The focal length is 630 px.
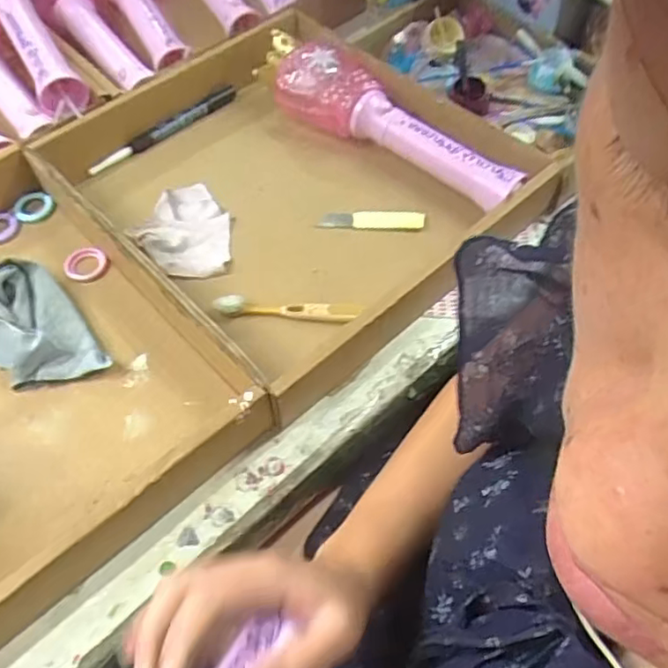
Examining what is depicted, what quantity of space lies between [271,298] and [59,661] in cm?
30.8

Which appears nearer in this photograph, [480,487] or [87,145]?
[480,487]

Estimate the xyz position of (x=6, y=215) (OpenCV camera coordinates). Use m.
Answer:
(-0.321, -0.116, 0.616)

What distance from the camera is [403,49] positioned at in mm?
719

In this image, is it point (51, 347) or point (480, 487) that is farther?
point (51, 347)

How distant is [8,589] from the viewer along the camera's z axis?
378mm

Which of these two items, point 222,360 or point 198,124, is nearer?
point 222,360

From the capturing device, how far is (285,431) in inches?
19.46

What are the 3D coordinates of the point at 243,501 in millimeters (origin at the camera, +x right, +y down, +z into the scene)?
(-67, 124, 465)

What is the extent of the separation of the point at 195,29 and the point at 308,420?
64.0 centimetres

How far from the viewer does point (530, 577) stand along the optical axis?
275 millimetres

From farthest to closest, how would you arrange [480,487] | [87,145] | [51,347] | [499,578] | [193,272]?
[87,145] > [193,272] > [51,347] > [480,487] > [499,578]

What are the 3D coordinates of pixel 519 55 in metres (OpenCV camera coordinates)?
(0.216, -0.323, 0.732)

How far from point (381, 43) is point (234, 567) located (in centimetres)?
61.4

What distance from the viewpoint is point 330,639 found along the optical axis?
300 mm

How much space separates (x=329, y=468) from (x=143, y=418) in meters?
0.152

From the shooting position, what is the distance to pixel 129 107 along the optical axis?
2.155 feet

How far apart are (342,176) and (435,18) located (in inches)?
10.51

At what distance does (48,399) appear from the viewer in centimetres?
50.9

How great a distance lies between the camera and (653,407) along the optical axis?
0.075 m

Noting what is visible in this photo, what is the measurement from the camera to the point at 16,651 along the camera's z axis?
1.360 feet

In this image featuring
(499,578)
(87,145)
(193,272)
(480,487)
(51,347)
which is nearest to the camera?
(499,578)

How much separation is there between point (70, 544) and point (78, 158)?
411 mm
